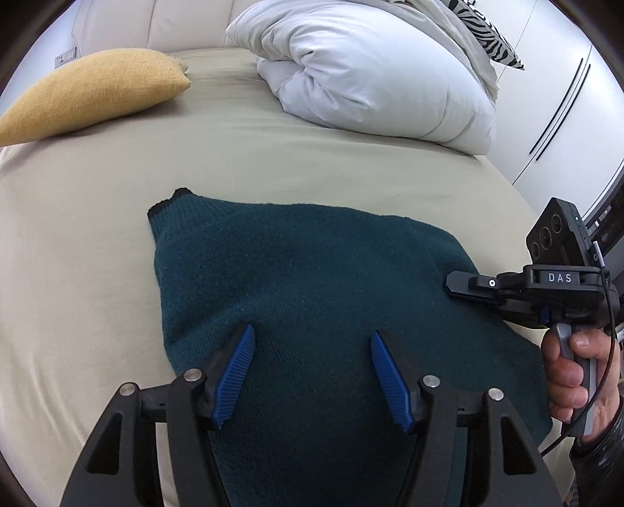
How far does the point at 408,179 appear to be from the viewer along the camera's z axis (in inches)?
11.85

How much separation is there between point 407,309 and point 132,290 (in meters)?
0.18

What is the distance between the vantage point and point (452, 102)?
294 millimetres

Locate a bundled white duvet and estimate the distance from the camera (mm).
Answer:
(370, 73), 234 mm

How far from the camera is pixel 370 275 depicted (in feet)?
0.51

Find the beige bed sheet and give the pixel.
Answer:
[97,253]

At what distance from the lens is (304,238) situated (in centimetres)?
15.5

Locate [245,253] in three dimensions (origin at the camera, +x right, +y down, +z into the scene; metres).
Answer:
(-0.039, -0.010, 0.137)

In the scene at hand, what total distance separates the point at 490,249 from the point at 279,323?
0.31 metres

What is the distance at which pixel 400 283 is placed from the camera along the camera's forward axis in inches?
6.34

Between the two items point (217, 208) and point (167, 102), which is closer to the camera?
point (217, 208)

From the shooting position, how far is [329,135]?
0.31m

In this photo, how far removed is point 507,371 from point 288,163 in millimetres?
295

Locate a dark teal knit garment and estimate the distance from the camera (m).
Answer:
(304, 281), 0.141 m

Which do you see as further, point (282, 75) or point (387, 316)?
point (282, 75)

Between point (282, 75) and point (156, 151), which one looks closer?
point (156, 151)

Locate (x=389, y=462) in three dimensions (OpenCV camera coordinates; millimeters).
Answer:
(41, 104, 94)

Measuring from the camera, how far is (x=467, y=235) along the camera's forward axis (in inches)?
10.68

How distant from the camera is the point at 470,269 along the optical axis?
0.19m

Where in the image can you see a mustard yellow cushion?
(94, 93)

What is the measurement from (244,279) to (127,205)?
13.3 centimetres
